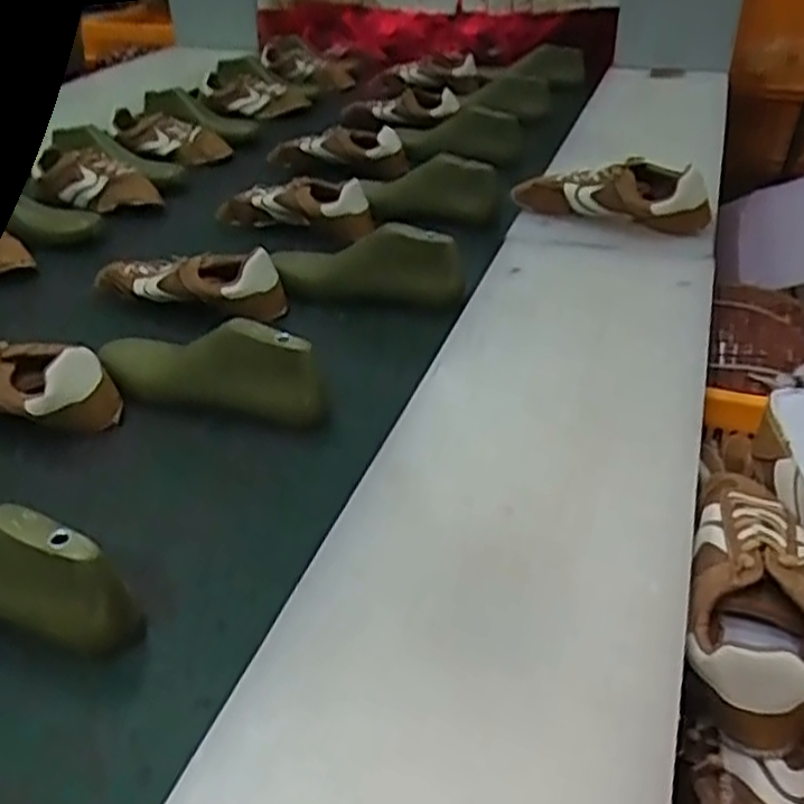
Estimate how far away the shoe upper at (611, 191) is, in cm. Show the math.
Edges: (512, 189), (711, 218)
Real span: about 24.0 cm
Span in the image = sqrt((711 - 512)^2 + (218 - 189)^2) = 201 px
Focal length: about 820 px
Distance from the camera = focal length * real span / span in the image = 820 * 24.0 / 201 = 97.9 cm
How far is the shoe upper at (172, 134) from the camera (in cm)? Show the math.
Edges: (113, 125), (233, 152)
Real span: about 20.9 cm
Span in the image = sqrt((233 - 113)^2 + (152 - 125)^2) = 123 px
Distance from the camera = focal length * real span / span in the image = 820 * 20.9 / 123 = 139.3 cm
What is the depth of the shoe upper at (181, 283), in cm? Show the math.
Edges: (98, 273), (288, 307)
Real span: about 22.0 cm
Span in the image = sqrt((288 - 98)^2 + (307 - 273)^2) = 193 px
Distance from the camera = focal length * real span / span in the image = 820 * 22.0 / 193 = 93.5 cm
